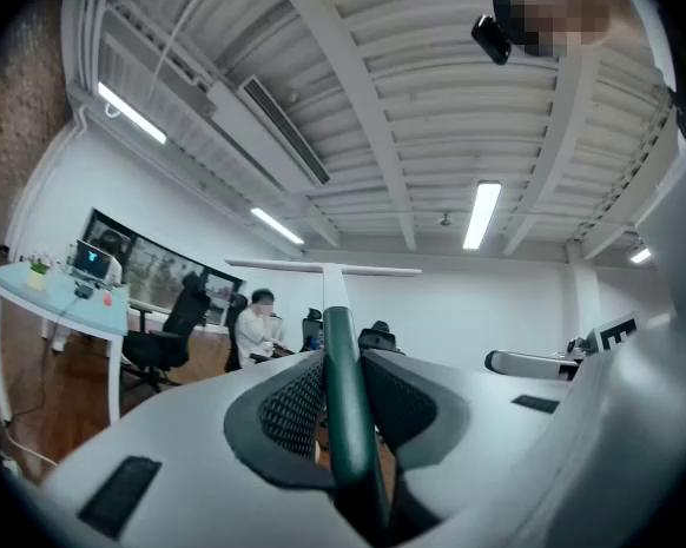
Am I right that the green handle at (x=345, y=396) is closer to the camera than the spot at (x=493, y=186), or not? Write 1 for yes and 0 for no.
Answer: 1
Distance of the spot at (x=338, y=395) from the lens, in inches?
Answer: 3.5 in
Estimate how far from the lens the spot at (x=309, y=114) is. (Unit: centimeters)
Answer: 143.3 cm
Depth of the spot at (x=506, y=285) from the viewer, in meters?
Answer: 2.356 m
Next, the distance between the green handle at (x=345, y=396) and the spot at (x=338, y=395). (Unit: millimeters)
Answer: 4 mm
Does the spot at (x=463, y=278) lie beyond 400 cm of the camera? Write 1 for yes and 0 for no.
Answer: 0
